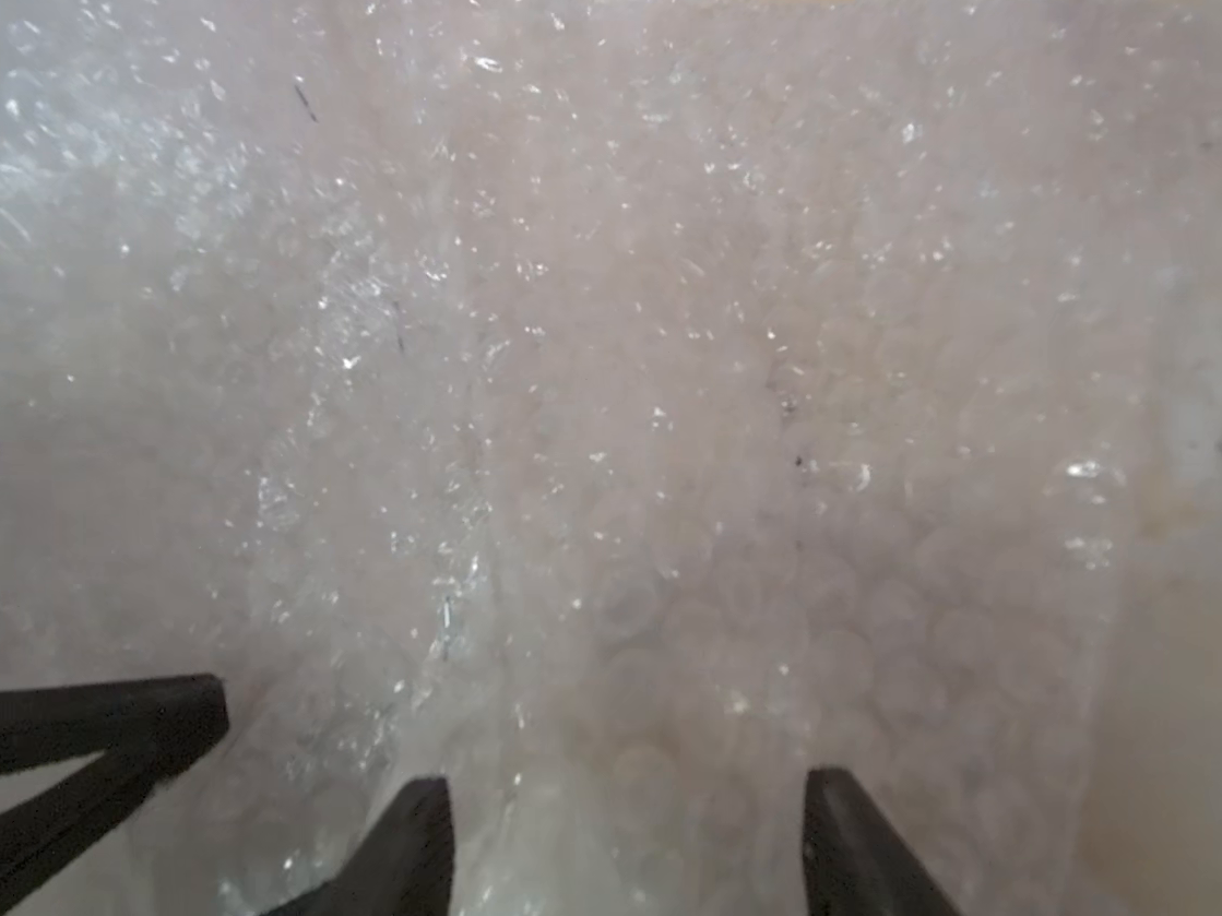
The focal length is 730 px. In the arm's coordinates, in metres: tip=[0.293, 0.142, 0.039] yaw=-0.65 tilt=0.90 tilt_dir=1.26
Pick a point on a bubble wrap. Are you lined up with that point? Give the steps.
Bubble wrap: at (512, 365)
Going straight down, the gripper lands at: (695, 814)
Gap right in the picture ≈ -0.037 m
Gap up in the picture ≈ 0.080 m
Picture right, in the arm's axes = (cos(yaw), sin(yaw)) = (cos(-0.65), sin(-0.65)) = (0.796, -0.605)
Picture up, in the arm's axes = (-sin(yaw), cos(yaw)) = (0.605, 0.796)
Move = gap right * picture right + gap up * picture up = -0.037 * (0.796, -0.605) + 0.080 * (0.605, 0.796) = (0.019, 0.086) m
Goal = tip + move = (0.293, 0.142) + (0.019, 0.086) = (0.312, 0.228) m
Length of the move = sqrt(0.019^2 + 0.086^2) = 0.088 m
Lined up (within 0.02 m)? 0.088 >= 0.02, so no
